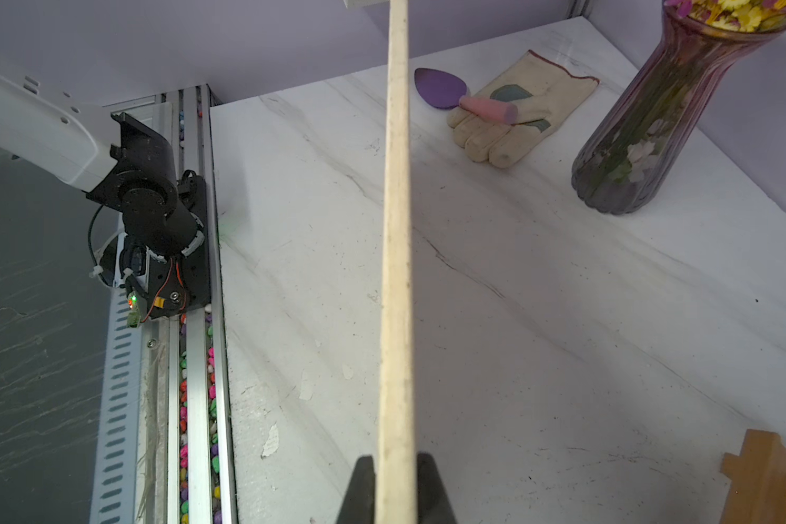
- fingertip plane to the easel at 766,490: 11 cm
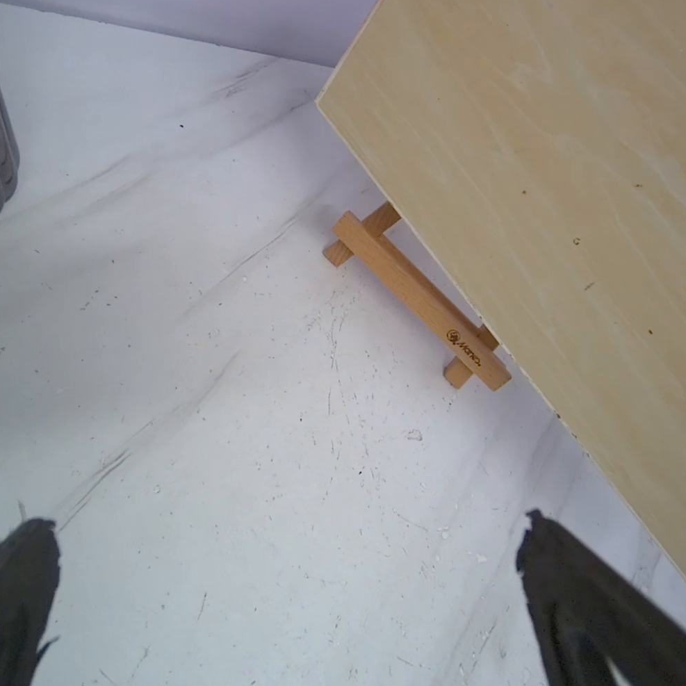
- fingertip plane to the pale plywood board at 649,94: 16 cm
